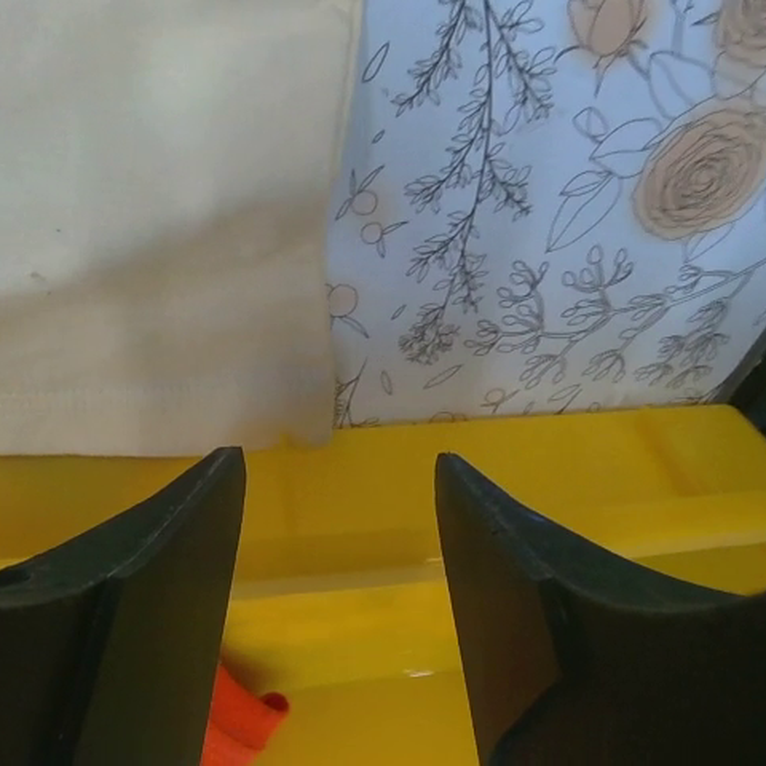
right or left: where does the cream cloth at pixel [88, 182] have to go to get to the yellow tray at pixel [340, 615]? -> right
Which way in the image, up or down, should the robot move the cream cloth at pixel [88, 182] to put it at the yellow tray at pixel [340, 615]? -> down
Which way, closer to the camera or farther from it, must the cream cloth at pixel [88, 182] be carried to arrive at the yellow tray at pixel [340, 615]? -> farther
